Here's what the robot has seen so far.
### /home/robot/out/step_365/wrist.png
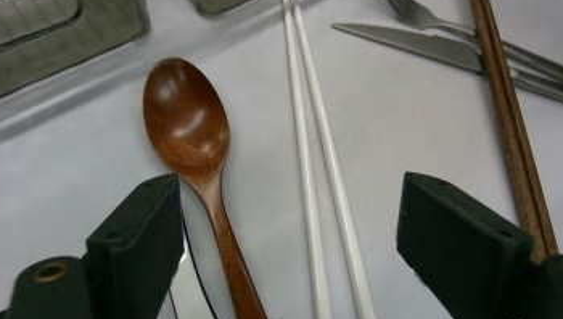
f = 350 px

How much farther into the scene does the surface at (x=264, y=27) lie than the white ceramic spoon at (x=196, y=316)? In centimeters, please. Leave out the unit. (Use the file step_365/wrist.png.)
7.0
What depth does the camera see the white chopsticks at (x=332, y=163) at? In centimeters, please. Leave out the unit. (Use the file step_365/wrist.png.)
19.7
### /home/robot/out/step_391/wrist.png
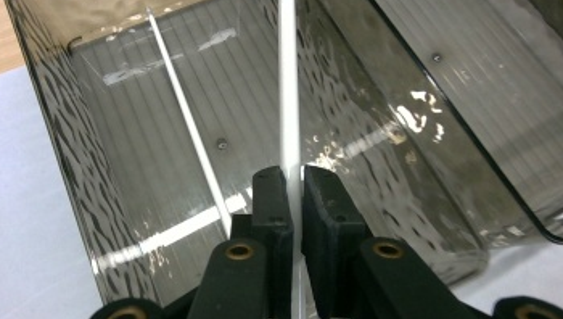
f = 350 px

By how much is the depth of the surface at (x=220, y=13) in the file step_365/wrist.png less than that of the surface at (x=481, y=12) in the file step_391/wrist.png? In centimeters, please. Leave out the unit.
7.4
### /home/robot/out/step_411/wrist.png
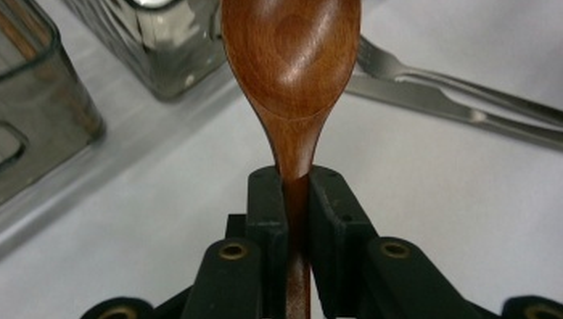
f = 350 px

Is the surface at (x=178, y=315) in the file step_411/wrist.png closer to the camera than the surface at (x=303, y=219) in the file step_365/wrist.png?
yes
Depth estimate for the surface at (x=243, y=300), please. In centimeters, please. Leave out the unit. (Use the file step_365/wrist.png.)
15.7
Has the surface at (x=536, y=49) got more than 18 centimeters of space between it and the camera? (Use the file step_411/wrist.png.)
yes
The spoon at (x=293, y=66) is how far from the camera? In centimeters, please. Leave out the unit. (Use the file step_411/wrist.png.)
8.8
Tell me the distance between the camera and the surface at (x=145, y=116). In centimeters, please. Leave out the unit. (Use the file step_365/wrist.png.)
17.6
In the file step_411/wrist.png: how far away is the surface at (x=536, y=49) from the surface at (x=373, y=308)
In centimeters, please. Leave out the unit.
30.4
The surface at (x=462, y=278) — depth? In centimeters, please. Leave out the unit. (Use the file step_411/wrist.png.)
20.6
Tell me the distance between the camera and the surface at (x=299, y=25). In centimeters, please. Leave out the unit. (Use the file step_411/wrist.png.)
8.7
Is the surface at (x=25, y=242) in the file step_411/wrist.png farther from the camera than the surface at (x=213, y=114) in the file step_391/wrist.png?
no
